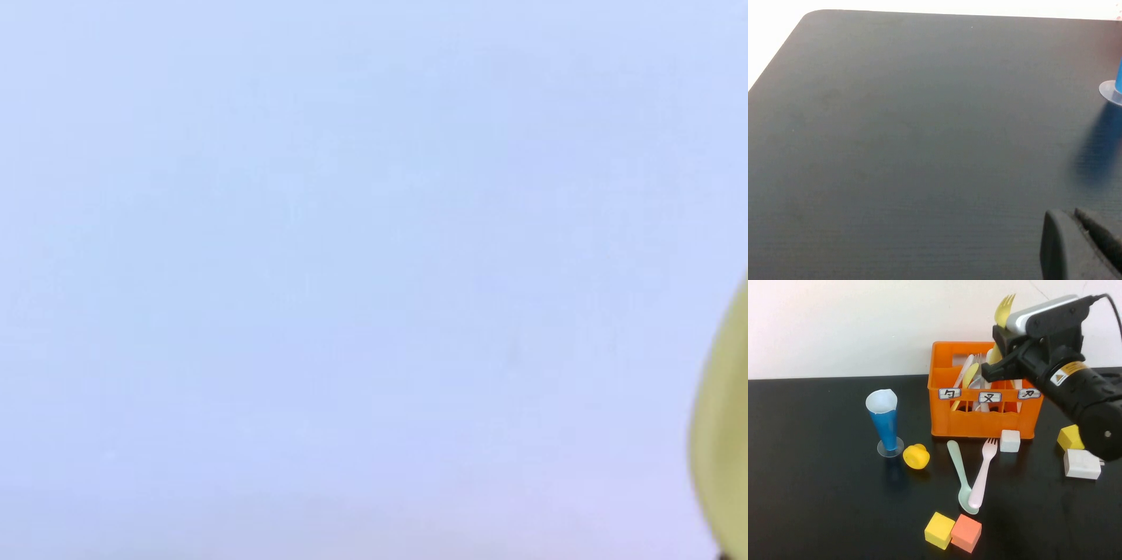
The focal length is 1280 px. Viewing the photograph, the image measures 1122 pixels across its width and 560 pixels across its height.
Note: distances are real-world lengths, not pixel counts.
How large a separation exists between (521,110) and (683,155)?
0.123 feet

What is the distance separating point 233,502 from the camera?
381 mm

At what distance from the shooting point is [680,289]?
0.306 meters

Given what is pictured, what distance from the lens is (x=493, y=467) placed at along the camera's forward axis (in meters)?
0.343

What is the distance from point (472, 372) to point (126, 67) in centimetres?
12.1

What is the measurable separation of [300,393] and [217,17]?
10.5 cm

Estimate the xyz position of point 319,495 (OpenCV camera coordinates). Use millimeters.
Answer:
(-16, 62, 368)

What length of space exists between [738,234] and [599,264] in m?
0.032

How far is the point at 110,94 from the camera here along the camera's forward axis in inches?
13.50

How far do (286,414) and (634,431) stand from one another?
0.097 m

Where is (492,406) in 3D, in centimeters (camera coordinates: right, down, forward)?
(3.1, 3.3, 33.6)

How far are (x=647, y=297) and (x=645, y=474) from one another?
0.048m

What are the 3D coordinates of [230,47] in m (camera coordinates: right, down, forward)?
(-0.036, -0.059, 0.325)

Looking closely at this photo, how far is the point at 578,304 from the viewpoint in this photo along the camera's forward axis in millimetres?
316

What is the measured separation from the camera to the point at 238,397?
36.6 centimetres

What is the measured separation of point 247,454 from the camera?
37.2 cm

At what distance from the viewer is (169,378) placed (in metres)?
0.373

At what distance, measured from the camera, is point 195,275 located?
1.163 feet
